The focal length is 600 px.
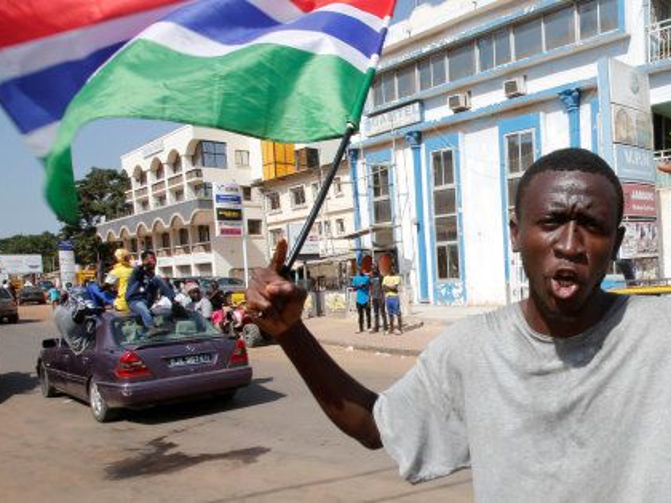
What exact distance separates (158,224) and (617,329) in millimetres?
46250

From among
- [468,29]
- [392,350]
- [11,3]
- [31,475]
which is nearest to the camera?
[11,3]

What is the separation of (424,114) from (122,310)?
49.4ft

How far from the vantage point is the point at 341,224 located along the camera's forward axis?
30.9 meters

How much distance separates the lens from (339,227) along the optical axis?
102ft

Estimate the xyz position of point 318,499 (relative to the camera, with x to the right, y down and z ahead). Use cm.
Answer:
(-12, 188, 458)

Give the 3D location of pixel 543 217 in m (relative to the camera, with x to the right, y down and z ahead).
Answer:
(0.49, -0.08, 1.38)

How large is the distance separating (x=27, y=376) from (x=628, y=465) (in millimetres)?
13162

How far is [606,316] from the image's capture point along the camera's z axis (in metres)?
1.37

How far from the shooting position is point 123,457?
6187 mm

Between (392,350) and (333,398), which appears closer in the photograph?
(333,398)

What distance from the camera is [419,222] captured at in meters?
21.6

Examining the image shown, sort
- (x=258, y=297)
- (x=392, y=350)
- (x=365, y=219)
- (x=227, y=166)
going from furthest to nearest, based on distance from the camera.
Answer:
(x=227, y=166) > (x=365, y=219) > (x=392, y=350) > (x=258, y=297)

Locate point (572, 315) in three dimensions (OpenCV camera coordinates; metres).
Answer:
(0.54, 0.15, 1.33)

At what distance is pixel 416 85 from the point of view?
22.3 metres

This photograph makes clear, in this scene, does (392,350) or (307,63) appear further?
(392,350)

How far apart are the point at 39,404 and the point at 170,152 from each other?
39.4 m

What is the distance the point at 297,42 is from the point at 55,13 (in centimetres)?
87

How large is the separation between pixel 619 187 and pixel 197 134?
146ft

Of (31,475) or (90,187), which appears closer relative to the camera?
(31,475)

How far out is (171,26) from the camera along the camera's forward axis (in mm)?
2326

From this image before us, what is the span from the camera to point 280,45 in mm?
2351

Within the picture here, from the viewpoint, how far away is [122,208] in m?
53.8
